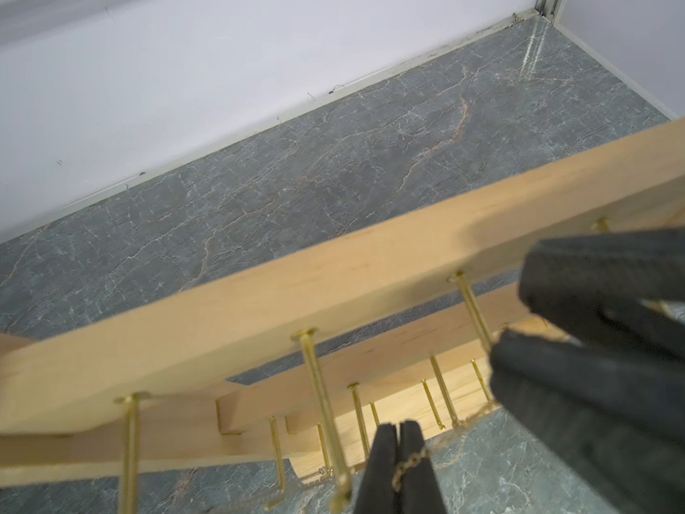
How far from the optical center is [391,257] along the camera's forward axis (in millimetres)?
83

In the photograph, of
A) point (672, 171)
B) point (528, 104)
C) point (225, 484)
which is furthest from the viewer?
point (528, 104)

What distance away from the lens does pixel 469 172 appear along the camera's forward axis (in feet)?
1.34

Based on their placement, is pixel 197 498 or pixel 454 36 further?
pixel 454 36

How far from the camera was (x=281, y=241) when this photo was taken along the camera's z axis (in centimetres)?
41.4

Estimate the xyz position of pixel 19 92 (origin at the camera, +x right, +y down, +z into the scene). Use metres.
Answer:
(-0.349, -0.170, 0.417)

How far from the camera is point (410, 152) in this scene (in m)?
0.44

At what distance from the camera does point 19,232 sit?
497 mm

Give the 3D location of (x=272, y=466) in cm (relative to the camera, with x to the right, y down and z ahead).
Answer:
(-6.1, 17.8, 31.1)

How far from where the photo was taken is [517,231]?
7.8 cm

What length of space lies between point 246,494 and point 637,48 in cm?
73.8

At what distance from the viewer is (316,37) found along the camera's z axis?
0.47 m

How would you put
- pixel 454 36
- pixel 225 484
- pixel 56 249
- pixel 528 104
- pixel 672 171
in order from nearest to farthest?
pixel 672 171 < pixel 225 484 < pixel 528 104 < pixel 56 249 < pixel 454 36

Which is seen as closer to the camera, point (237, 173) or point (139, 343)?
point (139, 343)

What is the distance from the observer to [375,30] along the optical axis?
49.2 cm

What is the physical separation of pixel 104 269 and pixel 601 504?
22.27 inches

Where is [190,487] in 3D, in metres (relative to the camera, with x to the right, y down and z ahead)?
(-0.133, 0.194, 0.319)

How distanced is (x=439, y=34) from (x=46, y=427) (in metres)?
0.63

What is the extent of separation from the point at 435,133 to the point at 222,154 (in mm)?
303

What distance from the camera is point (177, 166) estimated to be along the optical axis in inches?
19.76

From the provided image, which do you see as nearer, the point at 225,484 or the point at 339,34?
the point at 225,484

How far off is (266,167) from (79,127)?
22.5 centimetres

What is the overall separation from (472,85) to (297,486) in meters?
0.52
